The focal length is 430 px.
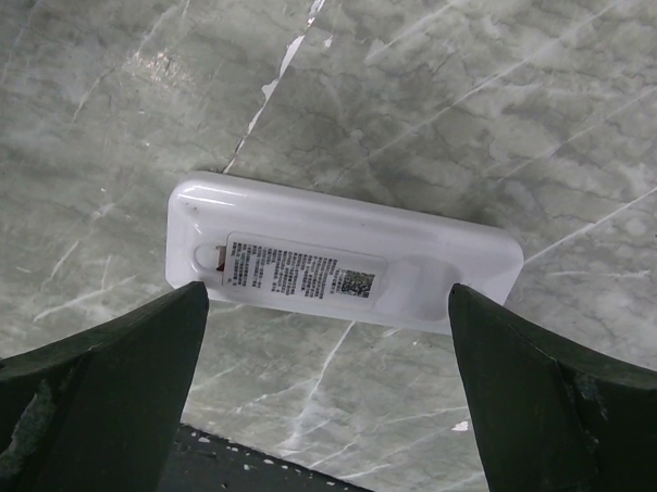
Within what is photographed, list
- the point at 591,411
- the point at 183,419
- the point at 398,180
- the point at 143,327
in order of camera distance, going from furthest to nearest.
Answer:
the point at 183,419
the point at 398,180
the point at 143,327
the point at 591,411

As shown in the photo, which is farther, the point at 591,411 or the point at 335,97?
the point at 335,97

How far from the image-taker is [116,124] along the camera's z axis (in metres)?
0.148

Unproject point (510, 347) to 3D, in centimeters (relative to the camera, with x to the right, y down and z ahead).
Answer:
(4.0, 2.2, 9.3)

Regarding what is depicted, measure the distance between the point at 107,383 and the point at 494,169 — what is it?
141 millimetres

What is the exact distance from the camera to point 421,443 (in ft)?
0.783

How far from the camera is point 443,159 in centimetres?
15.6

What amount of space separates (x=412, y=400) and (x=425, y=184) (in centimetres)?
11.9

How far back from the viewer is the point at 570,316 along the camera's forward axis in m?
0.196

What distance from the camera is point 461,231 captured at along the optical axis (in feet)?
0.513

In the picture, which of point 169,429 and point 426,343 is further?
point 426,343

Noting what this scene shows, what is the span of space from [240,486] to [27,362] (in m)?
0.207

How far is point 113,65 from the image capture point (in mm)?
139

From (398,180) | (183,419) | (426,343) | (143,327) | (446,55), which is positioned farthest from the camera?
(183,419)

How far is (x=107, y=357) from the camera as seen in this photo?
89 millimetres

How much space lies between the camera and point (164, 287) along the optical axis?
7.17 inches

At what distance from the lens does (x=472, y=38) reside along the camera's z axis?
0.447 feet

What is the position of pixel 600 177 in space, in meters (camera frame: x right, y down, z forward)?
(0.106, -0.027, 0.161)

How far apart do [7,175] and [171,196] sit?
65 millimetres

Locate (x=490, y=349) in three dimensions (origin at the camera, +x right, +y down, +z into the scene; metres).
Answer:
(0.040, 0.026, 0.106)

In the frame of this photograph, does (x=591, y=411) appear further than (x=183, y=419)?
No

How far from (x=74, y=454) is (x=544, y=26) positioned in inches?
6.66

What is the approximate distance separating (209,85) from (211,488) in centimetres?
22.5
